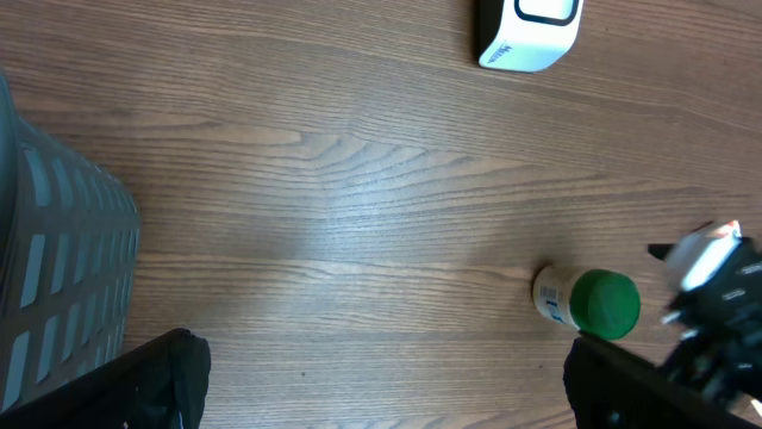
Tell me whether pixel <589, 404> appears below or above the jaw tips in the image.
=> below
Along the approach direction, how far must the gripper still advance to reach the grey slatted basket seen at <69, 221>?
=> 8.5 centimetres
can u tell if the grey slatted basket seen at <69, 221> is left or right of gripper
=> left
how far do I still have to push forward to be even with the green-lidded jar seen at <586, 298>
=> 20.8 centimetres
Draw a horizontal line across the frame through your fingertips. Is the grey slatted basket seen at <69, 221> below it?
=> no
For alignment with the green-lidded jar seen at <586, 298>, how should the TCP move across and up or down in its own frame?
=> right: 18.4 centimetres, then down: 14.7 centimetres
